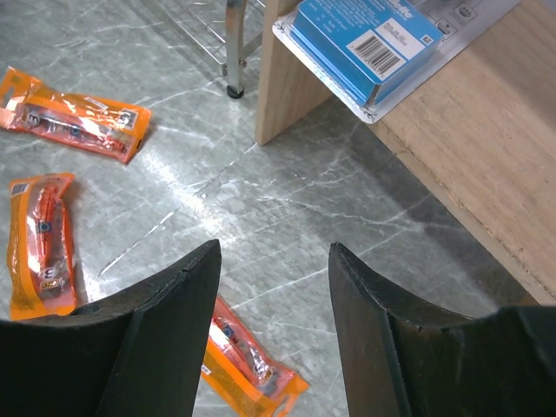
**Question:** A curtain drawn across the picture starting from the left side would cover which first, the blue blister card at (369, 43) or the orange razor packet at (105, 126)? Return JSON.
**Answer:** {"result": "the orange razor packet"}

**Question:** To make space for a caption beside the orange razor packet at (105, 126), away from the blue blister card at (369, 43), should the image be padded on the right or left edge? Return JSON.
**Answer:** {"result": "left"}

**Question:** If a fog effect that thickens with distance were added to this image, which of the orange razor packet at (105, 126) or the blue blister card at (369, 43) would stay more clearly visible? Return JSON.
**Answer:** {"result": "the blue blister card"}

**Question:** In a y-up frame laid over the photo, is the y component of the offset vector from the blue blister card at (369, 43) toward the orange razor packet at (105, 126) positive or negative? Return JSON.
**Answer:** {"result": "negative"}

